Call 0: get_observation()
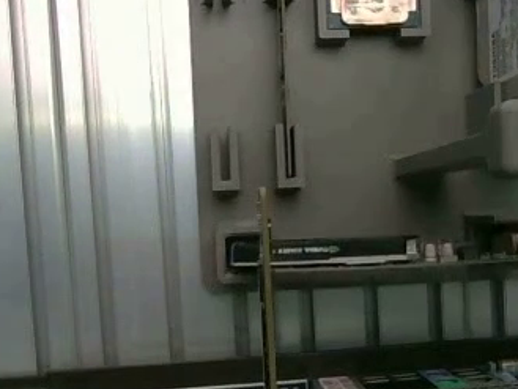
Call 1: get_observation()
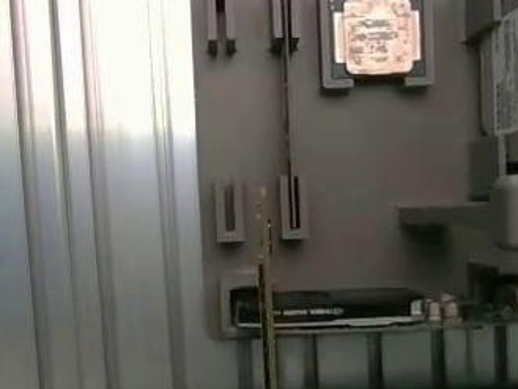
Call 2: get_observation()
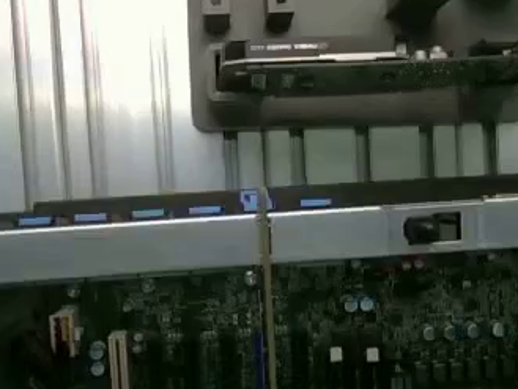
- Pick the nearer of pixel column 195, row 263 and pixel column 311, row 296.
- Pixel column 195, row 263
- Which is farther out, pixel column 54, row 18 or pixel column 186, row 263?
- Pixel column 54, row 18
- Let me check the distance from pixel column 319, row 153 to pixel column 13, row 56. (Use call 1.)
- 188 millimetres
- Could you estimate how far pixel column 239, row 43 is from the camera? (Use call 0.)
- 368 millimetres
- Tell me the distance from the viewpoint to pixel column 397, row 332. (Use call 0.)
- 375 millimetres
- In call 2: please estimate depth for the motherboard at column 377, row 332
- 357 millimetres
